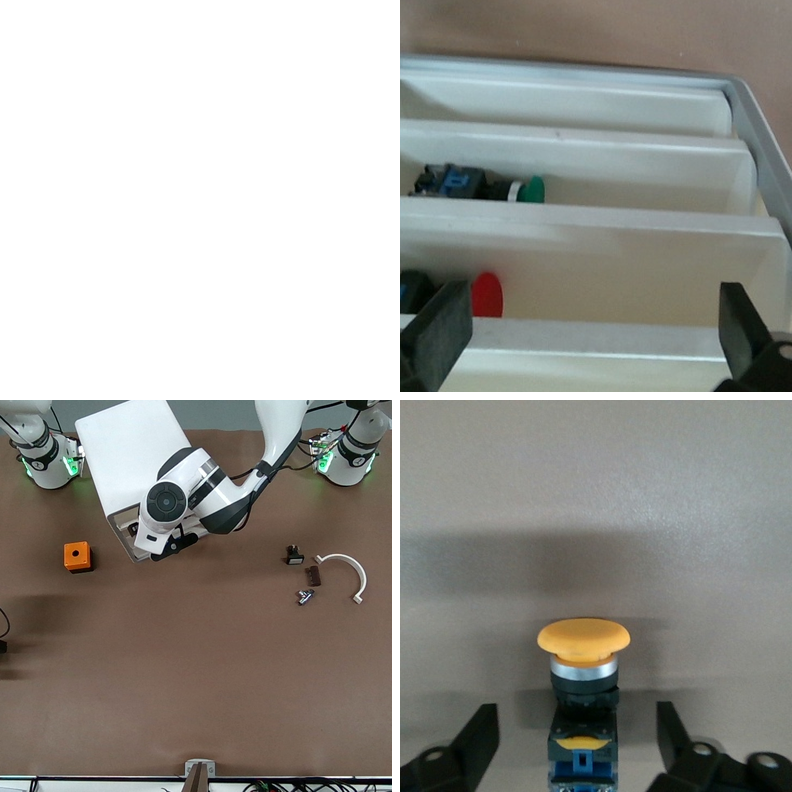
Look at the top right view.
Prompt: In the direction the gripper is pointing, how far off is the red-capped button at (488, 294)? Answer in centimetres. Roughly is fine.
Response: 6 cm

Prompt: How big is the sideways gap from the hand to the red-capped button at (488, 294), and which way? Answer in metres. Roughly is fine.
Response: left 0.06 m

